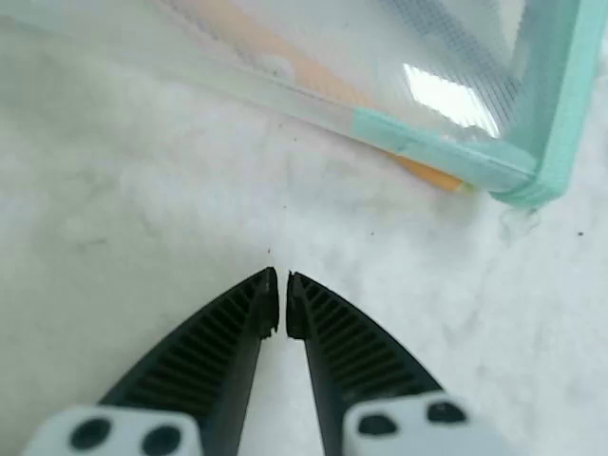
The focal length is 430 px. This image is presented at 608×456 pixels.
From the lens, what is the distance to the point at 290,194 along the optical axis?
15.6cm

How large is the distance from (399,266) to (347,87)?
70 millimetres

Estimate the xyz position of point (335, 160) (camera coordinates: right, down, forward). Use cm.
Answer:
(0.8, -2.6, 16.0)

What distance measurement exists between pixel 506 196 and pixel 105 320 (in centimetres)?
14.5

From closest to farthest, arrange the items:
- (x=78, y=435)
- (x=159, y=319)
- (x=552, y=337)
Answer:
(x=78, y=435), (x=159, y=319), (x=552, y=337)

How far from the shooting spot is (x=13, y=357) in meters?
0.137

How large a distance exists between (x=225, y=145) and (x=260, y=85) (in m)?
0.025

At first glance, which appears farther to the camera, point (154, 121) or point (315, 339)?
point (154, 121)

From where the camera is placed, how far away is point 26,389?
0.137m

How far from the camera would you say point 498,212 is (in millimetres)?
175

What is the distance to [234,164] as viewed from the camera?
0.495 ft

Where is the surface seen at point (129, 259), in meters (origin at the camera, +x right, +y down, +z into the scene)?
(-0.061, 0.011, 0.144)

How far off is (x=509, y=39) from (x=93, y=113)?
0.155 meters

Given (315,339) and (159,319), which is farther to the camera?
(159,319)

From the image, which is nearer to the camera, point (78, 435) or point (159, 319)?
point (78, 435)

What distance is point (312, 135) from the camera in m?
0.159

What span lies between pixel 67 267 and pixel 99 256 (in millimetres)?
10

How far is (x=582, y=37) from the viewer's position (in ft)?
0.495

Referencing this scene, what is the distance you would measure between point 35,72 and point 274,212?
0.095 meters

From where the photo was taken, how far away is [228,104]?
0.153m

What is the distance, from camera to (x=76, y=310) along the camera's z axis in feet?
0.462

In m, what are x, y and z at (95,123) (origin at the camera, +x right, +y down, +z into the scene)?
(-0.074, -0.036, 0.147)

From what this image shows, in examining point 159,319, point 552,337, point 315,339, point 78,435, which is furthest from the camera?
point 552,337
